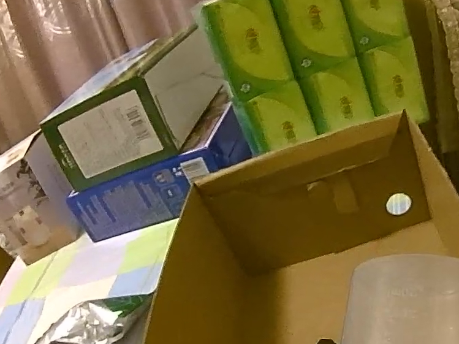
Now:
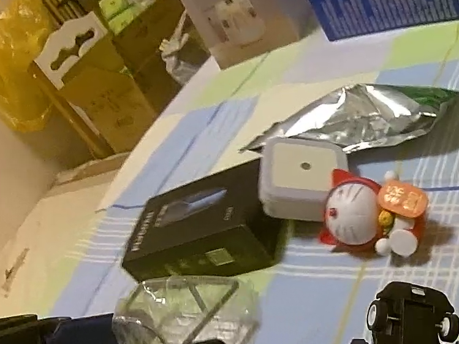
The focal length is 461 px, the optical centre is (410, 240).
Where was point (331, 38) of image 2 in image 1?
[93, 240]
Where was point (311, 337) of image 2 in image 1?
out of view
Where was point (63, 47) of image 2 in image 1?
out of view
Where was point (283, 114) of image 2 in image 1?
[59, 314]
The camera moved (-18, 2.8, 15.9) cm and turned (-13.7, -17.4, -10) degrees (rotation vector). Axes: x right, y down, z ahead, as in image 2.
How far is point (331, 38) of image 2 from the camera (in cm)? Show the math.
Match in image 1: (93, 240)
Lens distortion: too large to triangulate
Depth by eye ~ 53.4 cm
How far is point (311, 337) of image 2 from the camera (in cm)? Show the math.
Match in image 1: out of view, so can't triangulate
Depth by eye ~ 26.8 cm
